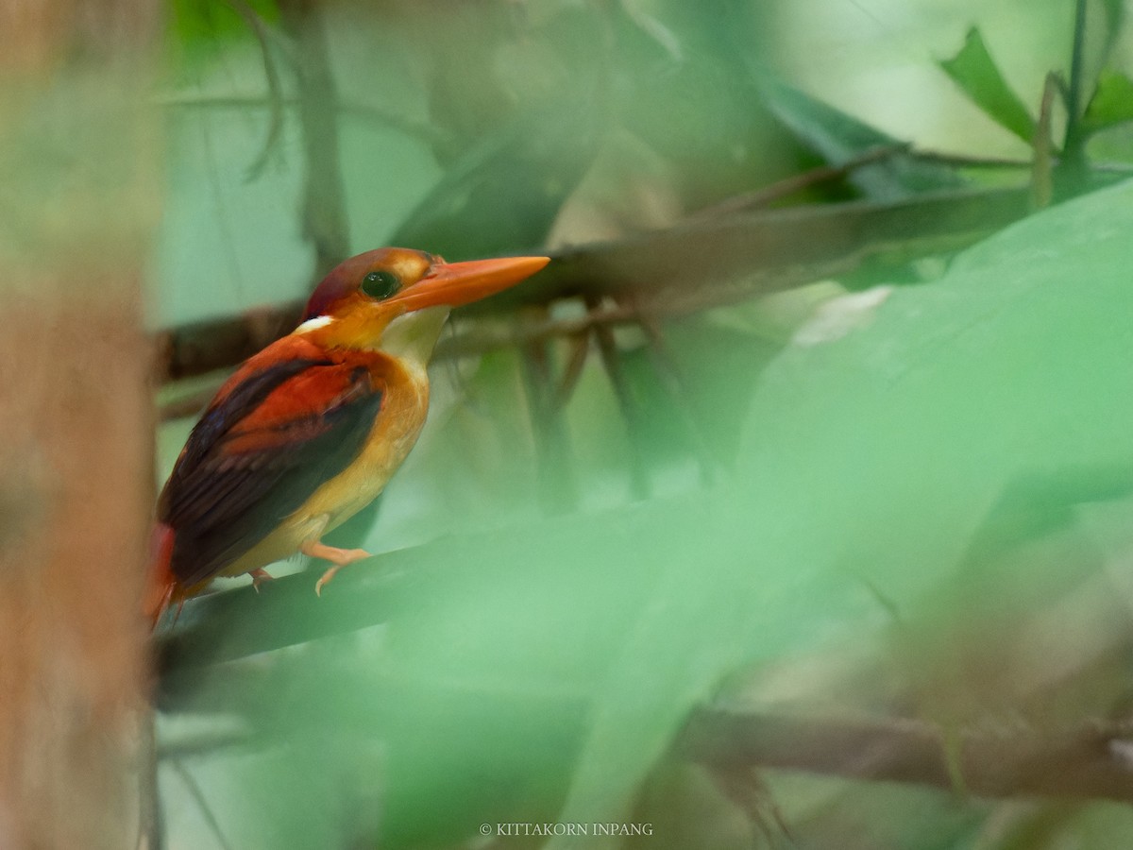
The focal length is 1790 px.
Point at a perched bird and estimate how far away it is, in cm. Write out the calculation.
Location: (312, 421)
Opposite edges: (148, 616), (502, 259)
Size in pixels = sqrt((502 - 148)**2 + (616 - 259)**2) = 503 px
Real size ~ 11.0 cm
Distance from the camera = focal length * real size / size in pixels = 1790 * 11.0 / 503 = 39.1 cm
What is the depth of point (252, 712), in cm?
40.0
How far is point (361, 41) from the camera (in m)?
0.46
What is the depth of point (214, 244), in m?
0.43
